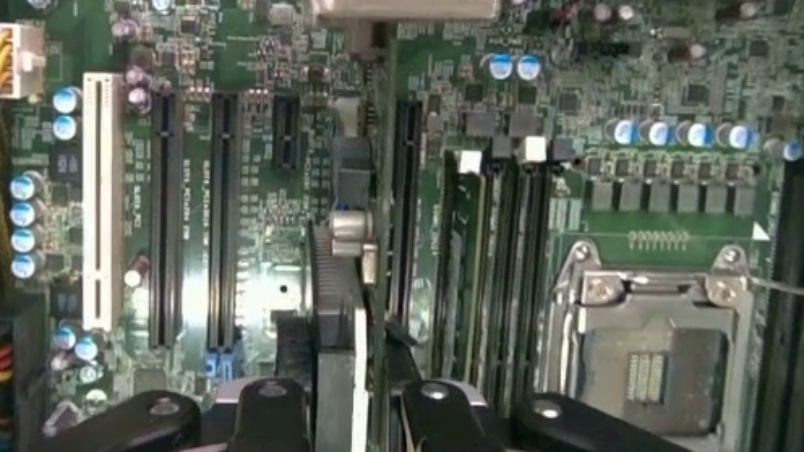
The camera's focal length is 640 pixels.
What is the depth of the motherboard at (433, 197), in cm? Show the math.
Actual size ~ 26.9 cm
Endpoints: (15, 177), (776, 214)
Size in the image = sqrt((776 - 15)**2 + (214 - 177)**2) = 762 px
Distance = focal length * actual size / size in the image = 640 * 26.9 / 762 = 22.6 cm
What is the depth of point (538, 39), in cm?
22.0
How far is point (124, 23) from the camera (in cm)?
21.2
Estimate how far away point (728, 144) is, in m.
0.221
